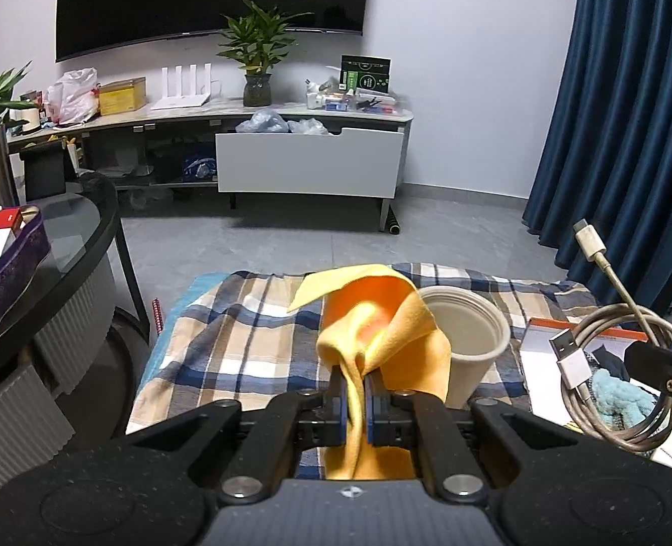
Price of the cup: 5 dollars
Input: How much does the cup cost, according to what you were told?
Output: The cup costs 5 dollars.
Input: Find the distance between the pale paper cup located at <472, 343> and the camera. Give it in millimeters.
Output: 309 millimeters.
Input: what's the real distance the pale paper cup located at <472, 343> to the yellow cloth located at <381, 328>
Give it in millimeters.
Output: My estimate is 202 millimeters.
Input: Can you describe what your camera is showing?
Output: A black gripper holds a yellow cloth over a plaid-covered surface in a room with a white cabinet, a plant and a dark blue curtain.
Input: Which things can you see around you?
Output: yellow cloth, pale cup, plaid fabric, coiled cable, curtain, cabinet, potted plant
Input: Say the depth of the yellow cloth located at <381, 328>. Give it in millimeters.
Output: 140 millimeters or so.
